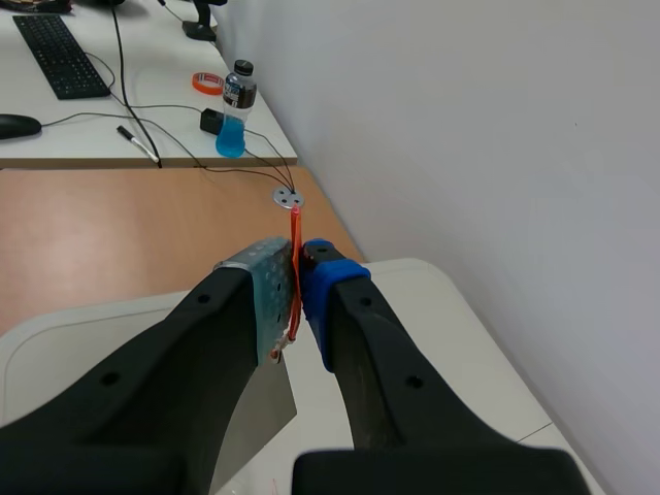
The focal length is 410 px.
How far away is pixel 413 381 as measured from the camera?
67 mm

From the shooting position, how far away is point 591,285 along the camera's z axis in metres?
0.510

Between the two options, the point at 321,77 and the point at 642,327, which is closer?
the point at 642,327

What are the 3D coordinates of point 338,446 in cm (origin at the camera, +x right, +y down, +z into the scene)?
(0.3, 20.2, 40.3)

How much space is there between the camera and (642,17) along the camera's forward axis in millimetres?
423

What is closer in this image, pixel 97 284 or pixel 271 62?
pixel 97 284

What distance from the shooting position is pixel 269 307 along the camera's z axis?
0.113 metres

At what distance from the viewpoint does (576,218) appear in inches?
20.24

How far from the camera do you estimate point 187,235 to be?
781 mm

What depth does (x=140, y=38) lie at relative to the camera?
47.83 inches

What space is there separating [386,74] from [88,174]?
622 mm

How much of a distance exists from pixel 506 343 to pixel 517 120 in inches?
13.25

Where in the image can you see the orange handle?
[297,228]

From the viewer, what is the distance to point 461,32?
2.012ft

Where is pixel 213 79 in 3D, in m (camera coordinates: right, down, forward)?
(-0.356, -0.484, 1.172)

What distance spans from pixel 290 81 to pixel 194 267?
2.002 feet

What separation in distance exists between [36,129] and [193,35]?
0.713m

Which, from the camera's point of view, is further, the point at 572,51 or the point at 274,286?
the point at 572,51
